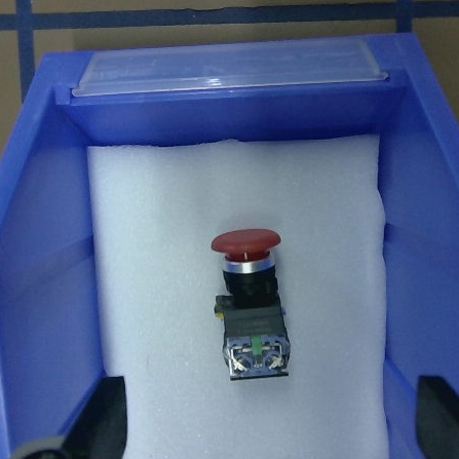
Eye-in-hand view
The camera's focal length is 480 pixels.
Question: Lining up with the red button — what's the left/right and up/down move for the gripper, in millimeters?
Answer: left 12; up 31

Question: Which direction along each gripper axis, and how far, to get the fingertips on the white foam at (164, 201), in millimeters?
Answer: left 57; up 51; forward 128

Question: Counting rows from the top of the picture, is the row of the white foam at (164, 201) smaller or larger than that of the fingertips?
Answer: smaller

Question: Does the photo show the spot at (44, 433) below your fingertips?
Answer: yes

